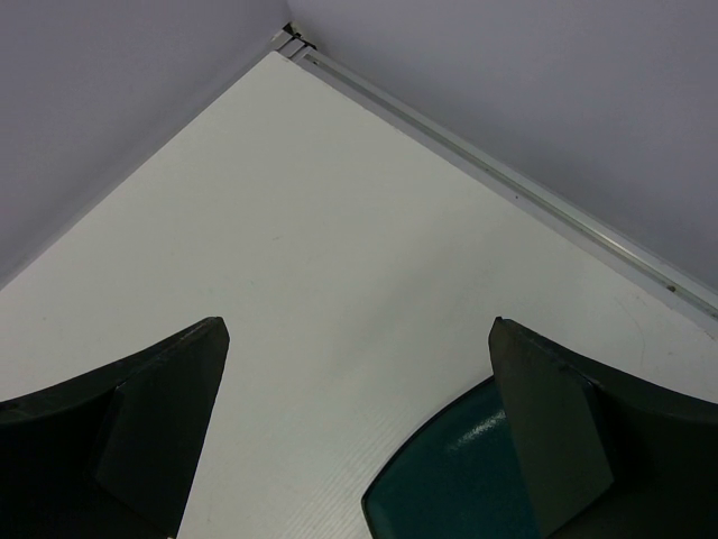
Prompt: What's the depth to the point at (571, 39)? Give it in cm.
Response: 31.0 cm.

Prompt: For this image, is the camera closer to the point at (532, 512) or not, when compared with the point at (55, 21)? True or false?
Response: True.

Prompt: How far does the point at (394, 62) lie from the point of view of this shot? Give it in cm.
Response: 50.4 cm.

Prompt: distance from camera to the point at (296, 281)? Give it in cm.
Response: 43.3 cm.

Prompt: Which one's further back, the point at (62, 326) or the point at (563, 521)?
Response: The point at (62, 326).

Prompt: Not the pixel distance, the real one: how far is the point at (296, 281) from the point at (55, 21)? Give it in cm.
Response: 37.6 cm.

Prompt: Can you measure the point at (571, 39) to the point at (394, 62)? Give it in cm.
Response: 23.5 cm.

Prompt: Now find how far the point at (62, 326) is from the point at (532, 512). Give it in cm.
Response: 50.0 cm.

